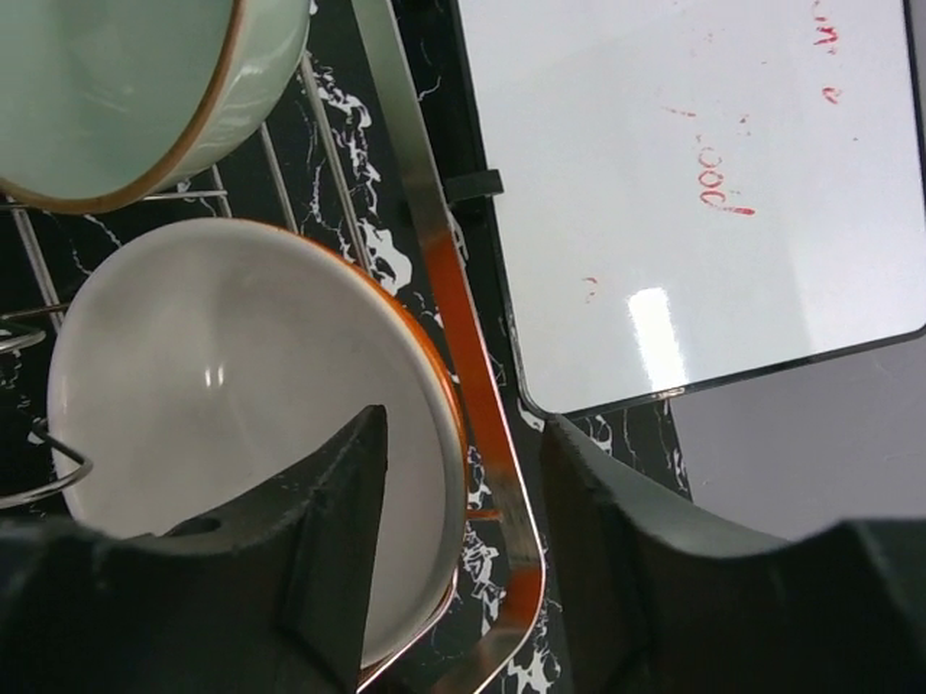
In the left-right direction, how far is the bowl at <223, 343> from the fingers? (Unit: centimetres) Use signs: + is left.
+6.8
how far in front of the tool tip is the bowl at <223, 343>, along the approach
(Unit: centimetres)
2.4
